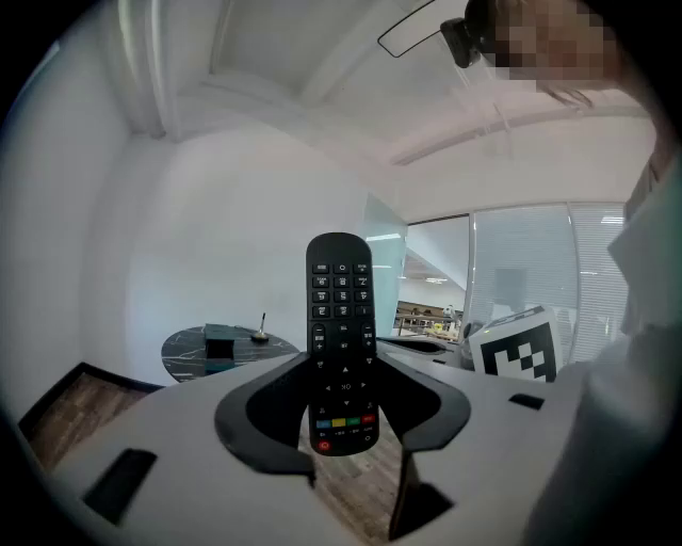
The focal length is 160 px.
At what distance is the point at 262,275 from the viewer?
1.181 metres

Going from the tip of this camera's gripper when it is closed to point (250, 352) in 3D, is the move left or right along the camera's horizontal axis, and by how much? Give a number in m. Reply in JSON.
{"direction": "left", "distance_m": 0.512}

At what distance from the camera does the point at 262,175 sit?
1108 millimetres

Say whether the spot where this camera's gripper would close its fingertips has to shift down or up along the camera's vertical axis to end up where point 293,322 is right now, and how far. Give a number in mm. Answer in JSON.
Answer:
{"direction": "down", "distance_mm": 375}

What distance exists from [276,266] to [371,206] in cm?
117.5

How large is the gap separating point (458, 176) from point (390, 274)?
5.088 ft

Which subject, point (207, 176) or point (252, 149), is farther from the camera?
point (252, 149)

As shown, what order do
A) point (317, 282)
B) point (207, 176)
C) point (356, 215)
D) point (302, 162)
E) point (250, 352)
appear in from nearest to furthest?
point (317, 282)
point (250, 352)
point (207, 176)
point (302, 162)
point (356, 215)

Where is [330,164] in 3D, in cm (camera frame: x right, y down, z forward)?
(-10.7, -111.7, 146.0)

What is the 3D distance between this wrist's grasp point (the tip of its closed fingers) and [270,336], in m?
1.185

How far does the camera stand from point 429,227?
196.3 centimetres

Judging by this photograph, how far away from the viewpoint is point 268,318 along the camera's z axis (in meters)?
1.216

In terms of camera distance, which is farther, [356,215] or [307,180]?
[356,215]

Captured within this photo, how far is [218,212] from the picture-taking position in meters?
0.957

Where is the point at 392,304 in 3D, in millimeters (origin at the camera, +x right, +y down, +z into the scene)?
(654, 392, 1975)

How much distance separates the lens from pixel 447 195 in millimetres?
1683

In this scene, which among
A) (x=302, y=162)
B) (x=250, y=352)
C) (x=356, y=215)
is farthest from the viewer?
(x=356, y=215)

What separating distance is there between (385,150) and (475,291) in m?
2.270

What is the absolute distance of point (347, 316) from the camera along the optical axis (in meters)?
0.106

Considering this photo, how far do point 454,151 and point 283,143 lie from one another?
2162mm

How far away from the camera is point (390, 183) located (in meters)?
2.213

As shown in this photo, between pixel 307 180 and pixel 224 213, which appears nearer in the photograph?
pixel 224 213

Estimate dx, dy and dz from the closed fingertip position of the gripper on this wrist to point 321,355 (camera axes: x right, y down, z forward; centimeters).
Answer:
(-2.1, 0.1, -1.0)

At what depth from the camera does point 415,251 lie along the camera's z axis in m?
2.239

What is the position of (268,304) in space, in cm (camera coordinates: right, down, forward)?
(-58.8, 24.7, 121.3)

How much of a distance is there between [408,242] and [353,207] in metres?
0.982

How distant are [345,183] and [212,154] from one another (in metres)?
1.259
